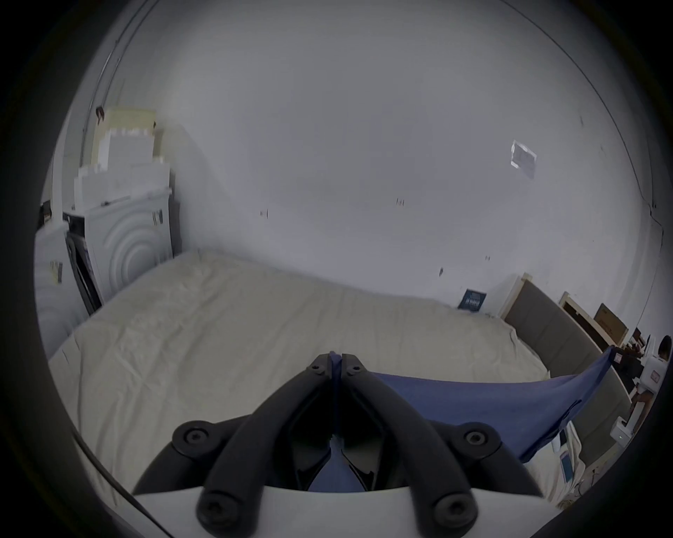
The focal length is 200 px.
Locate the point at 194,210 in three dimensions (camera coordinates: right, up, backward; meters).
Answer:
(-0.861, 0.356, -0.962)

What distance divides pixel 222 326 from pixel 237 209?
0.656 meters

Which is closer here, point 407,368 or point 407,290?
point 407,368

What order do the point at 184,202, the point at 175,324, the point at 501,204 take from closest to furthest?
the point at 175,324, the point at 501,204, the point at 184,202

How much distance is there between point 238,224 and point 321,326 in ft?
2.354

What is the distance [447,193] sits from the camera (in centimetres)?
82.4

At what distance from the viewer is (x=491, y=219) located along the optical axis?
0.838 metres

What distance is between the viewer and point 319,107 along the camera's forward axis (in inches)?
27.99

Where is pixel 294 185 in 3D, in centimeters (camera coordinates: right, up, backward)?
(-20.4, 40.4, -87.9)

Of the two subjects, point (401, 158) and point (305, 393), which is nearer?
point (305, 393)

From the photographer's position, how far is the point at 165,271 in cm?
69.7

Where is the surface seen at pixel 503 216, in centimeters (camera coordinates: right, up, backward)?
(91.9, 29.6, -82.0)

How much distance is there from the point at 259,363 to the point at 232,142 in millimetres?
1025

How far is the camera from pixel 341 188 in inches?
34.25

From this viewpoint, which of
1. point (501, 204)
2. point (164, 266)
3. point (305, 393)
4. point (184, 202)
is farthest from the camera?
point (184, 202)

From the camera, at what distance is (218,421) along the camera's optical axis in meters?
0.304

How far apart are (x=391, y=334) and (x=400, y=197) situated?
2.014 feet

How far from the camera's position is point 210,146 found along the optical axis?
803 mm

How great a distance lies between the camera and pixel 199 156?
2.713ft

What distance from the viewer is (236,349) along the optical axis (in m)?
0.502

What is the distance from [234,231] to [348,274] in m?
0.674

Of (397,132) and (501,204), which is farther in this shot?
(501,204)

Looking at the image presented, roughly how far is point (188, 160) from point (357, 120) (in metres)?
0.967
